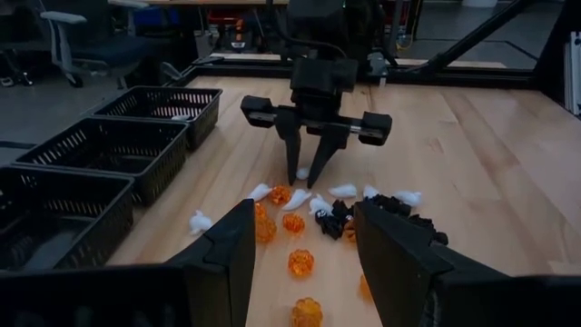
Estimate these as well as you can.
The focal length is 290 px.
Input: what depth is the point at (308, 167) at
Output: Roughly 37.6 cm.
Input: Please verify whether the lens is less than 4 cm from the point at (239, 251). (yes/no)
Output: no
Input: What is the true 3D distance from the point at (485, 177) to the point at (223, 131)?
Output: Roughly 36.0 cm in a straight line.
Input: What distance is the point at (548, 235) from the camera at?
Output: 27.7 cm from the camera.
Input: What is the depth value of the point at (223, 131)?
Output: About 45.5 cm.
